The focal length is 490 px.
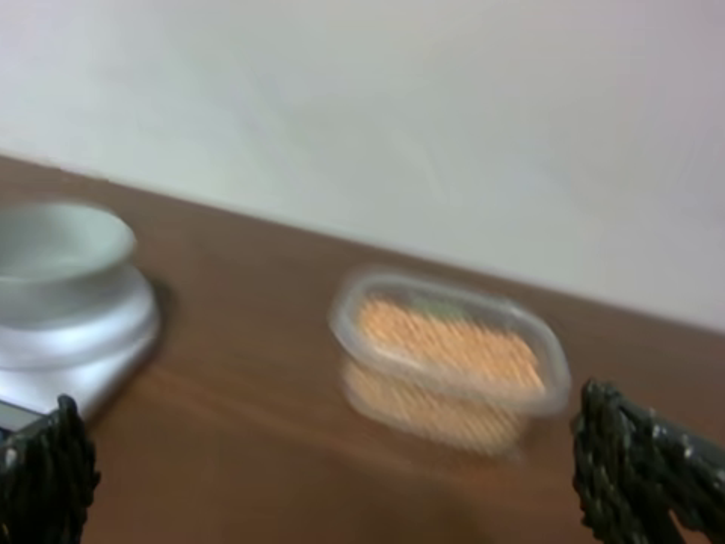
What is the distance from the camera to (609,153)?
0.556 meters

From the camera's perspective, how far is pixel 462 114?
0.553 metres

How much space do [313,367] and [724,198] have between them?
1.616ft

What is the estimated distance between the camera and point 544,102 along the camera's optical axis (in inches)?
21.25

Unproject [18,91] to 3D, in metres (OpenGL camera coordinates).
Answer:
(-0.450, 0.237, -0.601)

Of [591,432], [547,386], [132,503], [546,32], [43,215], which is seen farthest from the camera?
[546,32]

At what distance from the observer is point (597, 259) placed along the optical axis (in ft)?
2.001

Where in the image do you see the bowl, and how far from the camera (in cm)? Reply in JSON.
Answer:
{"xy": [40, 259], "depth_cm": 36.6}

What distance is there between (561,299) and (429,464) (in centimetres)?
35.6

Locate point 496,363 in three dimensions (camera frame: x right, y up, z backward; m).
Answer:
(0.096, -0.066, -0.364)

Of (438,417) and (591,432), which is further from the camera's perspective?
(438,417)

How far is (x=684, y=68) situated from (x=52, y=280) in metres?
0.599

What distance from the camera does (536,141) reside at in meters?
0.558

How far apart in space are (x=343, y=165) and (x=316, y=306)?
20.0 cm

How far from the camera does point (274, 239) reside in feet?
1.918

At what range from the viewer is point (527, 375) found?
350 mm

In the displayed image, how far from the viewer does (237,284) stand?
481mm

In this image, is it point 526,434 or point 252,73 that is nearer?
point 526,434

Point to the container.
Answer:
(449, 355)
